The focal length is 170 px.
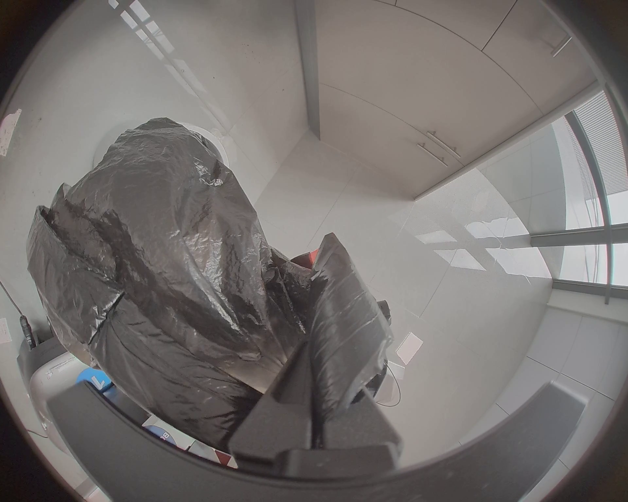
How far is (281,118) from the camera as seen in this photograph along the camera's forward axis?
654 mm

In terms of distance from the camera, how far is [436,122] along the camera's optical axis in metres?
0.40

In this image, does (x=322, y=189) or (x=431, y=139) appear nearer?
(x=431, y=139)

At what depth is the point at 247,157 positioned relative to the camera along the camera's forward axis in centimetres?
64.5

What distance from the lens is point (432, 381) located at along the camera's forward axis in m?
0.87

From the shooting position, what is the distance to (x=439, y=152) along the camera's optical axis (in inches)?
19.85

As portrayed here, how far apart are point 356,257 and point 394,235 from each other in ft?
0.83

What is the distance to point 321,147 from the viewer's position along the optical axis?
91.4 centimetres

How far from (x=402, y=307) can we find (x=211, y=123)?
47.19 inches

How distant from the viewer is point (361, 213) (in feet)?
2.96

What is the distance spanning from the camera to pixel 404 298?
88.9 centimetres

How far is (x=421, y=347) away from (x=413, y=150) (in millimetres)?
1109

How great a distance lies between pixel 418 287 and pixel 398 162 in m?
0.70

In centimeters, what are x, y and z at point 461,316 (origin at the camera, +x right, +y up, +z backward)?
(98.4, -43.4, -86.3)

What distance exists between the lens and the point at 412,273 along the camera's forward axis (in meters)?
0.89

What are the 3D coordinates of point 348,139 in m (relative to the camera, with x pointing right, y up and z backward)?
(0.180, 0.582, -0.767)

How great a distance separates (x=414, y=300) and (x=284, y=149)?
1147 mm

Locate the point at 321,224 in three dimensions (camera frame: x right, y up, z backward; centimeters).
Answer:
(4.4, 15.2, -91.5)

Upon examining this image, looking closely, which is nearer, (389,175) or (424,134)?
(424,134)

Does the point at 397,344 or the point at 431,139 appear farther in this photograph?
the point at 397,344

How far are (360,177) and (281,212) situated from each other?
1.616 feet
